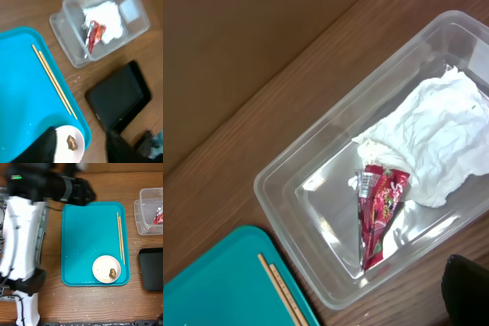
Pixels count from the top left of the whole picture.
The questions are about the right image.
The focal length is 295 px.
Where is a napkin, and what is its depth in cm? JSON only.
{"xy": [444, 146], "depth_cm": 36.7}
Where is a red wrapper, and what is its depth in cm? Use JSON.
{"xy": [378, 210], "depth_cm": 36.0}
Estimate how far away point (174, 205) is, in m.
0.564
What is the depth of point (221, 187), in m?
0.529
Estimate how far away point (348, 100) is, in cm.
34.8
